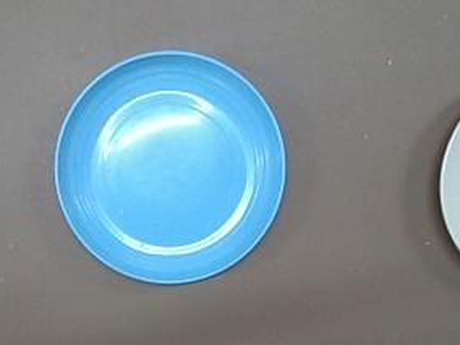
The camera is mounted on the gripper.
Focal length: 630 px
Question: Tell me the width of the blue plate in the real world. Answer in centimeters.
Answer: 19.9 cm

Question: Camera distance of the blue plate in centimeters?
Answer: 55.6 cm

